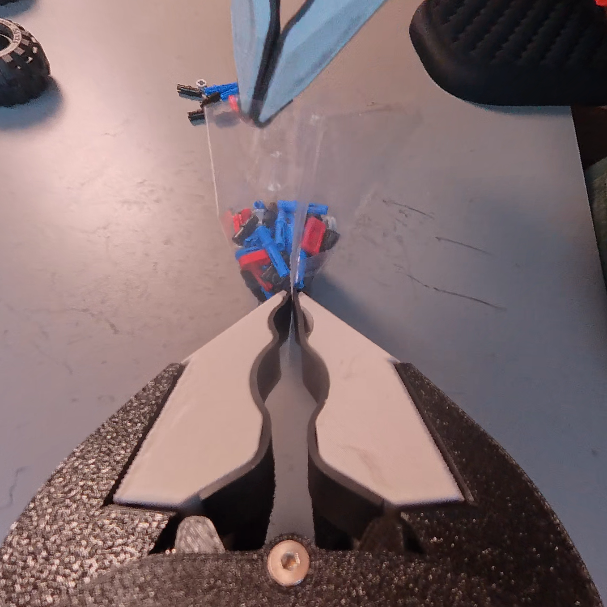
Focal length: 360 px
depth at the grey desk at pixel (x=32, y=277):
18 cm
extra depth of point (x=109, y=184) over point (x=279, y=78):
9 cm
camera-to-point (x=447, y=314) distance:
20 cm
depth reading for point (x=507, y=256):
23 cm
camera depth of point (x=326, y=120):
27 cm
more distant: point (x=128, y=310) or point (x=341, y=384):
Point (x=128, y=310)
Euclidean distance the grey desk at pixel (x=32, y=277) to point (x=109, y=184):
7 cm
